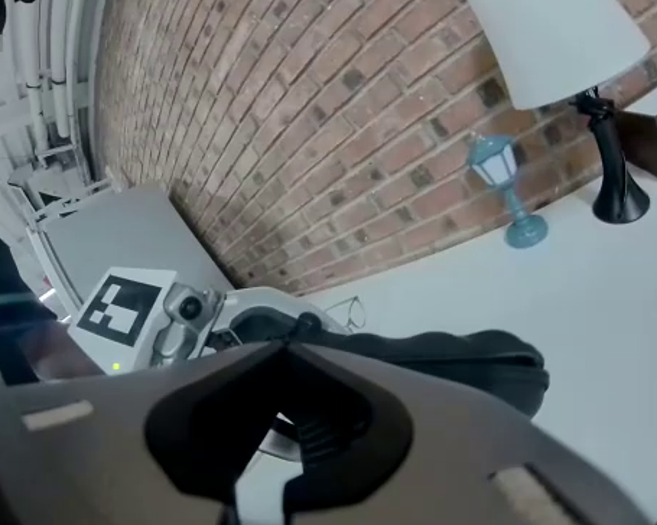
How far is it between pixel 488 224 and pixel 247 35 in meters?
0.70

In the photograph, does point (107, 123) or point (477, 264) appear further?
point (107, 123)

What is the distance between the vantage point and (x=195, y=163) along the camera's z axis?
2.152ft

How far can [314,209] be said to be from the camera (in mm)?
568

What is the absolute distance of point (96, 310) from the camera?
10.5cm

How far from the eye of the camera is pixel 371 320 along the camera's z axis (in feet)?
1.47

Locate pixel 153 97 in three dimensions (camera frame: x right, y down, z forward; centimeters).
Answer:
(-66.9, -64.5, 53.8)

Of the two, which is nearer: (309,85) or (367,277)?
(309,85)

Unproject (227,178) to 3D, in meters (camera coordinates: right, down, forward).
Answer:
(-0.329, -0.277, 0.631)

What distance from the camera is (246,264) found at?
0.86m

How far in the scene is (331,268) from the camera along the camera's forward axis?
26.26 inches

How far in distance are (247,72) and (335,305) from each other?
0.65 meters

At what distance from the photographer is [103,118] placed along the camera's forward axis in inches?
30.67

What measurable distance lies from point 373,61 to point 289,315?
45.4cm

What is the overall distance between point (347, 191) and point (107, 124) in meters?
1.62

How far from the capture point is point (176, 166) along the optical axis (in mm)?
709

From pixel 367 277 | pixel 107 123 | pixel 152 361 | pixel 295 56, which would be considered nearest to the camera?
pixel 152 361

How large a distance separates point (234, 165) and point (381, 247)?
497 mm

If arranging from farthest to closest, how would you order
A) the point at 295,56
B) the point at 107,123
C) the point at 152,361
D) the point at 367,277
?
the point at 107,123 > the point at 367,277 > the point at 295,56 > the point at 152,361

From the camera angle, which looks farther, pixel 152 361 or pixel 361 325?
pixel 361 325

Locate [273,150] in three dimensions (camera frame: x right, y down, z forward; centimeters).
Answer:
(-13.7, -29.2, 50.9)

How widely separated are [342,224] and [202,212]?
619mm

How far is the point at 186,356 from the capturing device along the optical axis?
0.434 feet
